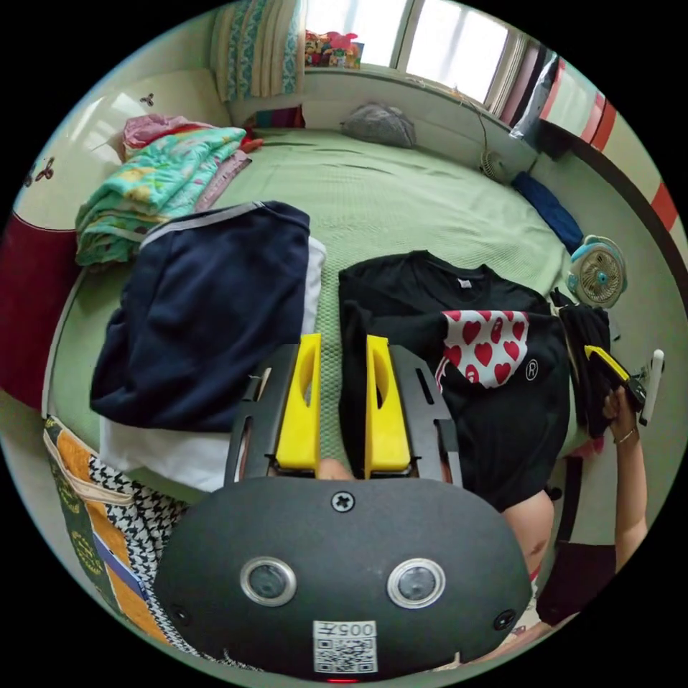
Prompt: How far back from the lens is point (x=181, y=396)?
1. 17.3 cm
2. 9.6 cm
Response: 1

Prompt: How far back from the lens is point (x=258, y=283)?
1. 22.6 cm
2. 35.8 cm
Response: 1

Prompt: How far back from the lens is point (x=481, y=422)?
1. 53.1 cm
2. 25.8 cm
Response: 2

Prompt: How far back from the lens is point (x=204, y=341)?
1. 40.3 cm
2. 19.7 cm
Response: 2

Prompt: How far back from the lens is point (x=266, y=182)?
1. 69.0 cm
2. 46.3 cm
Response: 2

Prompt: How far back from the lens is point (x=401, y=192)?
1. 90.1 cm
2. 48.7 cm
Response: 2

